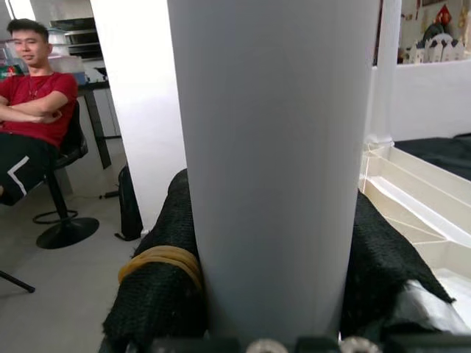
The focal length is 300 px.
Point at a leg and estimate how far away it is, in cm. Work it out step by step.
Pixel: (273, 161)
Endpoints: (188, 172), (359, 172)
Size in pixels = 359 − 188 = 171 px
Real size ≈ 3.4 cm
Depth = focal length × real size ÷ size in pixels = 300 × 3.4 ÷ 171 = 6.0 cm
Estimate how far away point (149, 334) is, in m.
0.056
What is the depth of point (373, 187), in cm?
42.4
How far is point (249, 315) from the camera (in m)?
0.060
